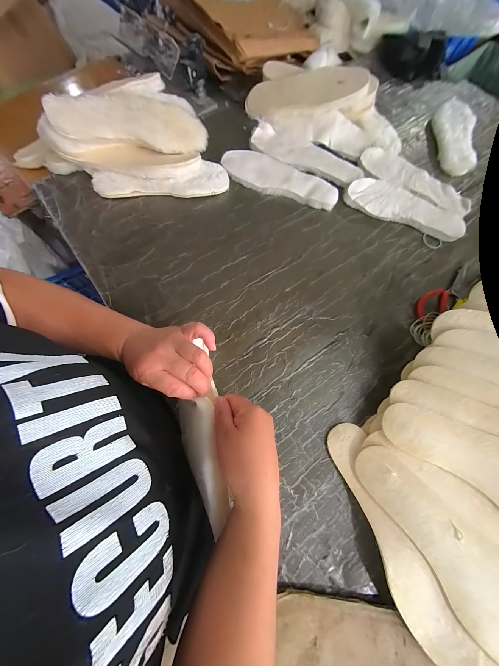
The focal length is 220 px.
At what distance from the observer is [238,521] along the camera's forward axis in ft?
0.635

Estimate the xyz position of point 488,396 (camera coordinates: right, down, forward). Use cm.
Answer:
(32.7, 8.6, 29.6)

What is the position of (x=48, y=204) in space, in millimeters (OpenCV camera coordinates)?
(-403, -257, 434)

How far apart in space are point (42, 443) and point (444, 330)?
47.8cm

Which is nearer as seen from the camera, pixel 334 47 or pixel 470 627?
pixel 470 627

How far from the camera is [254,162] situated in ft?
1.629

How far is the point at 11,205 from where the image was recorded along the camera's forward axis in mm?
465

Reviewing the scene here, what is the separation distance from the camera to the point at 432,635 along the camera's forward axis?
254 millimetres

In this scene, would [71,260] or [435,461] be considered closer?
[435,461]

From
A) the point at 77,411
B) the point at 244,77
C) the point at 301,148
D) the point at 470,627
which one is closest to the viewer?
the point at 77,411

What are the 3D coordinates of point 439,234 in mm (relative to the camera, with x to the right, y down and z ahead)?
(420, -217, 479)

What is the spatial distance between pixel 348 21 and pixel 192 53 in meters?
0.504

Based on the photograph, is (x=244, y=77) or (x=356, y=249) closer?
(x=356, y=249)

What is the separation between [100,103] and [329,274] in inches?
20.91

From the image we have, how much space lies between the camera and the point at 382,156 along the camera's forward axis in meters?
0.523

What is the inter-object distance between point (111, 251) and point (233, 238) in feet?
0.791

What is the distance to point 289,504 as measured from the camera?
0.313 meters

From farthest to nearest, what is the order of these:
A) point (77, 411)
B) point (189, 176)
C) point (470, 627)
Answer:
point (189, 176), point (470, 627), point (77, 411)

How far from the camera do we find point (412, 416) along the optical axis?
313mm

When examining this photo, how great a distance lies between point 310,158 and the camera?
51.8cm

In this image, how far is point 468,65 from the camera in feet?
3.049

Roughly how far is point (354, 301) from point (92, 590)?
480mm

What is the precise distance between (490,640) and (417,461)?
18.0cm
